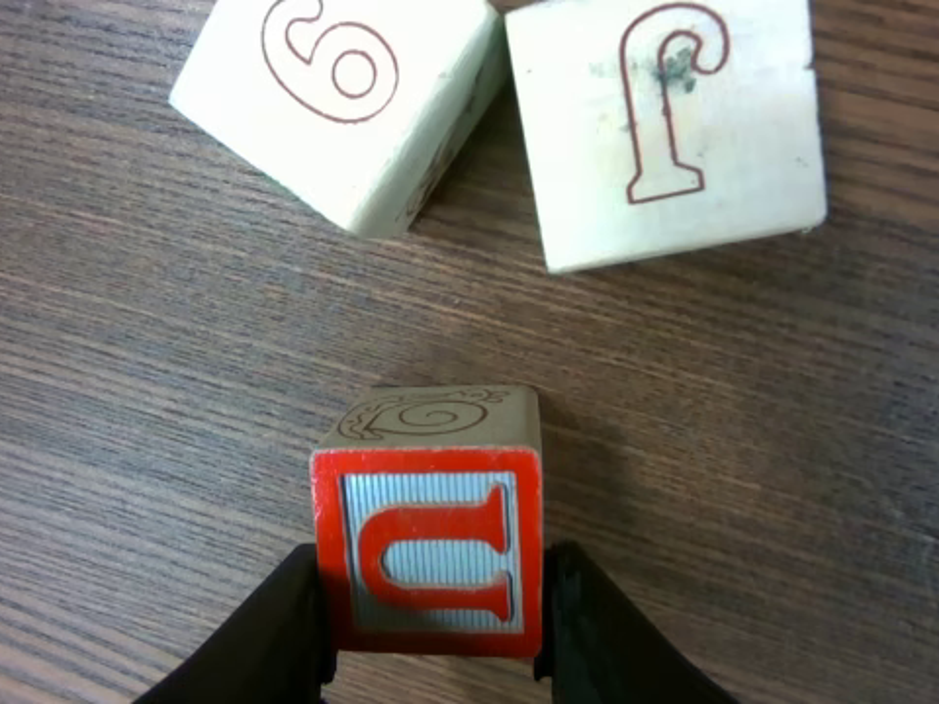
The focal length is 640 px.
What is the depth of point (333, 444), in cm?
8.3
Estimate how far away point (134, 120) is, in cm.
11.0
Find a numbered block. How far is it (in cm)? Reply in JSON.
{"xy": [668, 96], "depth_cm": 6.7}
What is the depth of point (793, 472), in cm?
10.2
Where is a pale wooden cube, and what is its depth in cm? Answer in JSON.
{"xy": [343, 88], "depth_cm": 7.3}
